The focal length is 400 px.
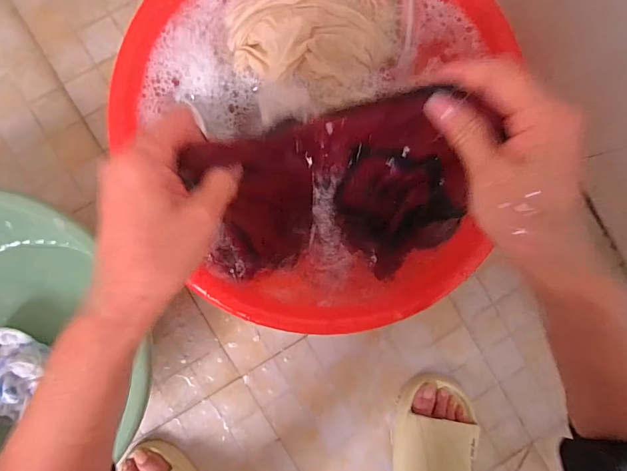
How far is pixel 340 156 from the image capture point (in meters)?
0.285

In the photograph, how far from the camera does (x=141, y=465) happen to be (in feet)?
1.655

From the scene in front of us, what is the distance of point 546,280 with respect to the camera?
8.30 inches

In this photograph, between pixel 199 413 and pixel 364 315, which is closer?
pixel 364 315

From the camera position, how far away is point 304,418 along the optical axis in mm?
546

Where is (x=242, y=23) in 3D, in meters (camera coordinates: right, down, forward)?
(-0.071, -0.212, 0.397)

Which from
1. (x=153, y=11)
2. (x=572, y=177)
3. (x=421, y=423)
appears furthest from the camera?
(x=421, y=423)

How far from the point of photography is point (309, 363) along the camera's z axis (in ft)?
1.787

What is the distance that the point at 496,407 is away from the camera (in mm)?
565

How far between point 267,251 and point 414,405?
1.003ft

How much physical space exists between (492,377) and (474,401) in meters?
0.042

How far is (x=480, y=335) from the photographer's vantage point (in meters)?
0.562

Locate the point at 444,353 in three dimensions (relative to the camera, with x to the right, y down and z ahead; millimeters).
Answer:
(184, 166, 558)

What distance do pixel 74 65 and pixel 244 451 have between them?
1.847 ft

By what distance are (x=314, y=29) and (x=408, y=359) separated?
43.2 cm

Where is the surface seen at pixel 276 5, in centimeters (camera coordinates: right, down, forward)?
(-3.6, -22.2, 38.2)

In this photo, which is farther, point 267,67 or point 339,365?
point 339,365

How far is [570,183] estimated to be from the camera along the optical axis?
19.9cm

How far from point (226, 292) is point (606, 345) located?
0.309 m

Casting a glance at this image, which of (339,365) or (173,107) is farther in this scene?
(339,365)

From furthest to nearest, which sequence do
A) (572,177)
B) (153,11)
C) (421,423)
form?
1. (421,423)
2. (153,11)
3. (572,177)

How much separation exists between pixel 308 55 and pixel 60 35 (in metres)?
0.361

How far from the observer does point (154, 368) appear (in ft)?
1.759
